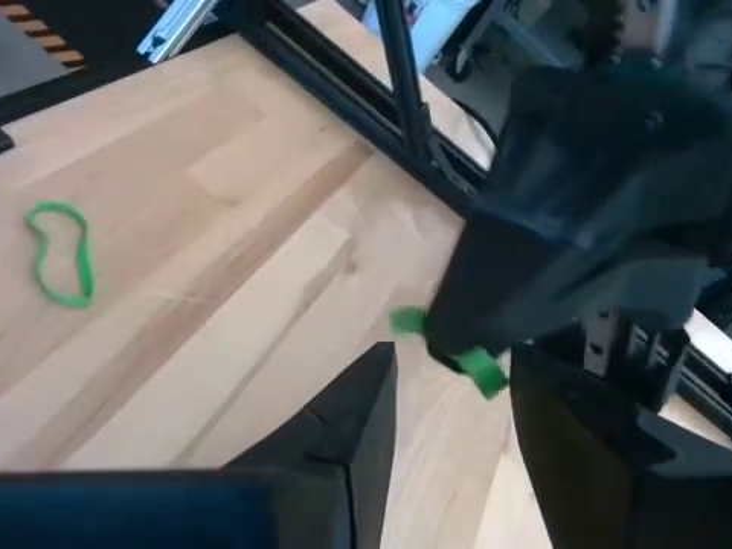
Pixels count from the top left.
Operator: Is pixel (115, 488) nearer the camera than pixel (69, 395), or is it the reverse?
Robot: pixel (115, 488)
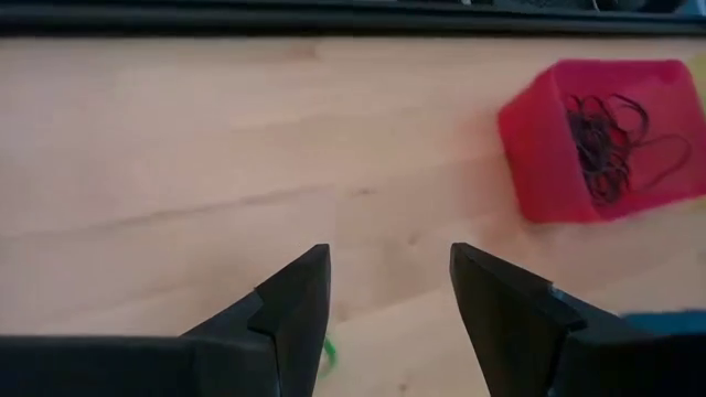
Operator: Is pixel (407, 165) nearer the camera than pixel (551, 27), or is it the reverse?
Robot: pixel (407, 165)
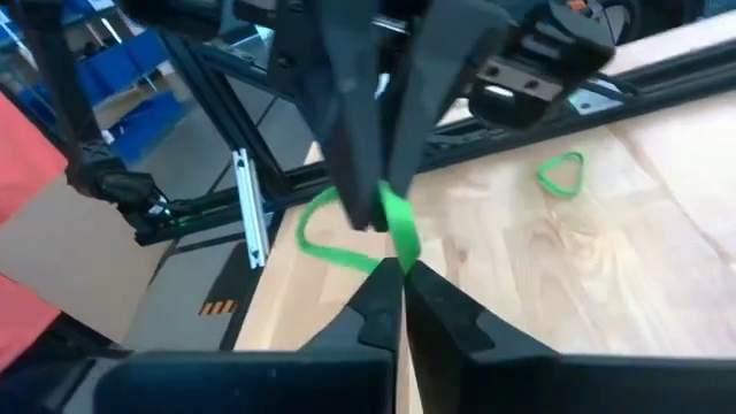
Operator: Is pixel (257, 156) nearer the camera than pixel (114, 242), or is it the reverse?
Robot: pixel (257, 156)
